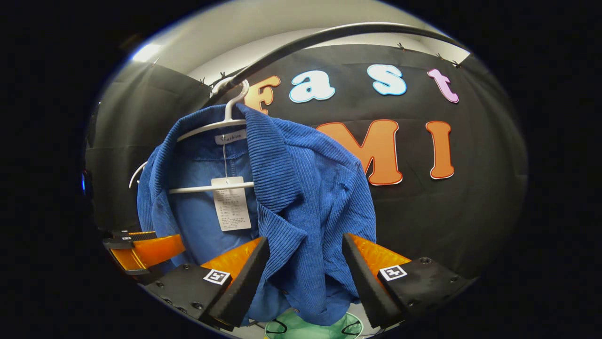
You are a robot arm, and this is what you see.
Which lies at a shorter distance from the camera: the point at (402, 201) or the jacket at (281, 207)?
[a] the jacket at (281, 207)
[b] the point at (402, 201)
a

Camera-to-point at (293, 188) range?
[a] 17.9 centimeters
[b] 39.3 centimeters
a

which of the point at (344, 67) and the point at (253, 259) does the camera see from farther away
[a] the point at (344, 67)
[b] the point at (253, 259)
a

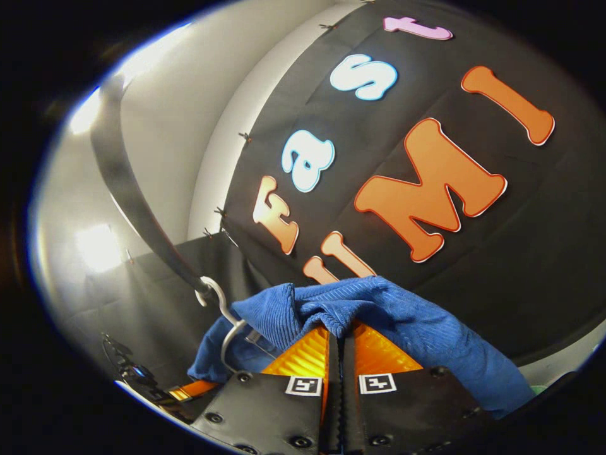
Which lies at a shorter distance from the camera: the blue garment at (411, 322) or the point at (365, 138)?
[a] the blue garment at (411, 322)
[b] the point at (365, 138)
a

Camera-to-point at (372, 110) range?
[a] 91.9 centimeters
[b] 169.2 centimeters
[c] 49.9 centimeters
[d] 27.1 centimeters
c

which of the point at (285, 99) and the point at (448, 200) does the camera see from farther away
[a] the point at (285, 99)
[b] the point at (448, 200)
a

